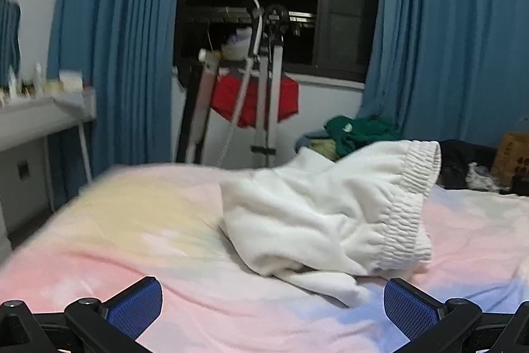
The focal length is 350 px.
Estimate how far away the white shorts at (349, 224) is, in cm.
49.5
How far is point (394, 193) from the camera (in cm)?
44.8
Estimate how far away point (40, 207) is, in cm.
184.6
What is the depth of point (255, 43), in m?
1.287
